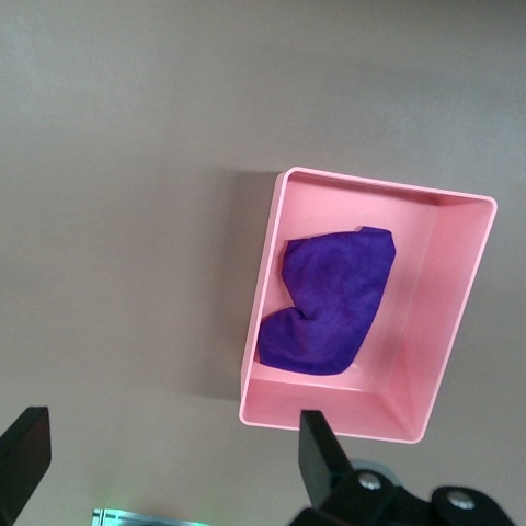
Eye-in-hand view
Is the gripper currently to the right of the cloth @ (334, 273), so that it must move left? No
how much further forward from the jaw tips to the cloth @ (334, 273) About 15.5 inches
